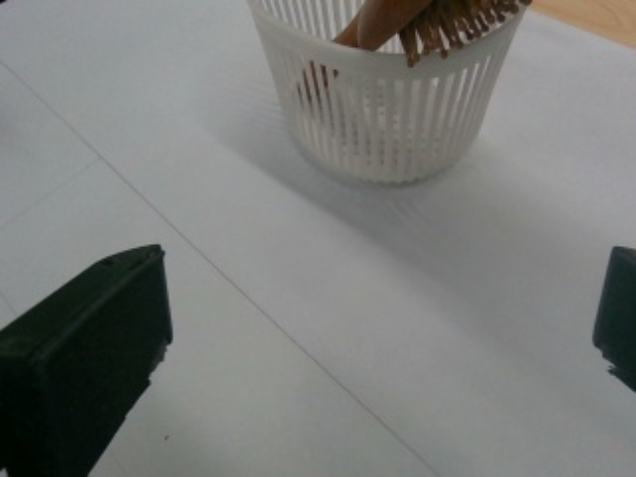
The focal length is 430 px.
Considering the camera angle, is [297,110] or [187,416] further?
[297,110]

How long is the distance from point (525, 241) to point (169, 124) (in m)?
0.244

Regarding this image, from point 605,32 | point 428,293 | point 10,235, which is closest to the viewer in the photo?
point 428,293

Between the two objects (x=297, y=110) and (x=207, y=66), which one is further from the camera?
(x=207, y=66)

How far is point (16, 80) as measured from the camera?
35.6cm

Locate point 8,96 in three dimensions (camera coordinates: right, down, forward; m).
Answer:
(-0.240, -0.111, 0.347)

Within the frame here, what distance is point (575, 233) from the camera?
221mm

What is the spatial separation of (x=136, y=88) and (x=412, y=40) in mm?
244

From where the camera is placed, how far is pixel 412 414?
0.187 m

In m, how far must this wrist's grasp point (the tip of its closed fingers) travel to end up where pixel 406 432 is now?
0.107

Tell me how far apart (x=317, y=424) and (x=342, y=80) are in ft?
0.504

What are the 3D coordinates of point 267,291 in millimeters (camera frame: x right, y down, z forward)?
(-26, 28, 229)

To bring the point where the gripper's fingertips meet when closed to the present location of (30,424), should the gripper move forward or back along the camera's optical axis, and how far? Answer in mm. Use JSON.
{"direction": "back", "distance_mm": 52}

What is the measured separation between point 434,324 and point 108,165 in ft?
0.763

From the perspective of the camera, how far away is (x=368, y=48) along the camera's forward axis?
0.589ft

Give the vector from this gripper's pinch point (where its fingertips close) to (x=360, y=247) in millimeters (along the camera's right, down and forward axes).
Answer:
(9, -4, 122)

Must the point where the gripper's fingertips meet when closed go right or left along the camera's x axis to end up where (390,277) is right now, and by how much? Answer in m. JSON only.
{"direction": "right", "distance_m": 0.023}

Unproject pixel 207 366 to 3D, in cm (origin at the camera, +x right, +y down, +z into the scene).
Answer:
(-5.3, 6.2, 21.2)

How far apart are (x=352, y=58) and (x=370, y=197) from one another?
0.090 m

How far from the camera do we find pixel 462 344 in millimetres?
199

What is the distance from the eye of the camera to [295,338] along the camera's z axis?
21.2 centimetres

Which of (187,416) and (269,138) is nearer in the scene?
(187,416)

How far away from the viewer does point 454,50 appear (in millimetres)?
171

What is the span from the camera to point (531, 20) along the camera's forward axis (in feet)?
1.028

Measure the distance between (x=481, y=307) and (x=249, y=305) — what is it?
0.117 metres

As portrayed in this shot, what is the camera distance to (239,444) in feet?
0.628

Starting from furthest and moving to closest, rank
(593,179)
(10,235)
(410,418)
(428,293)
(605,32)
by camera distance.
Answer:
1. (605,32)
2. (10,235)
3. (593,179)
4. (428,293)
5. (410,418)
